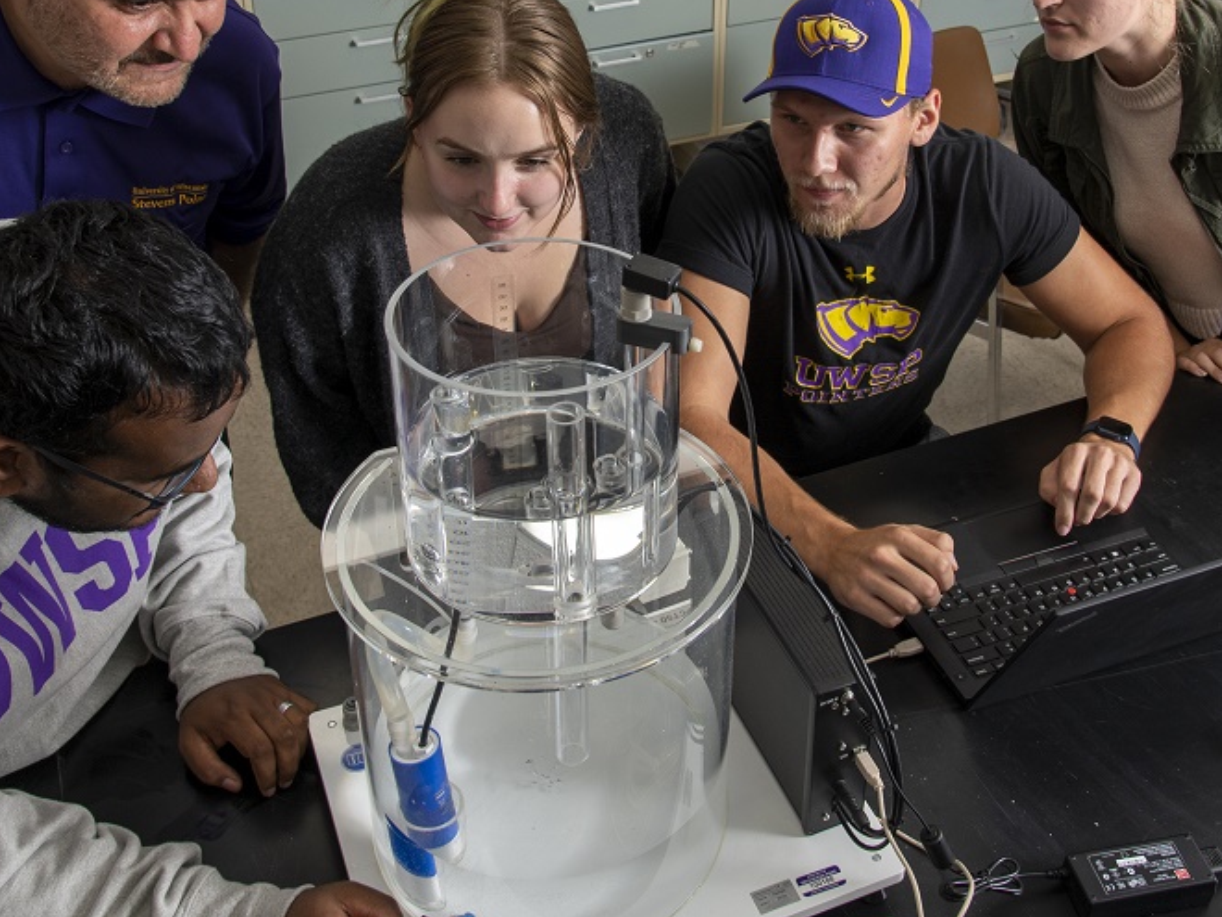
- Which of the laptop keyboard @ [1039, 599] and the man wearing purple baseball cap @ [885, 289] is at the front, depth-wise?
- The laptop keyboard
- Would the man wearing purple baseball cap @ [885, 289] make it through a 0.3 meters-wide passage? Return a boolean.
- False
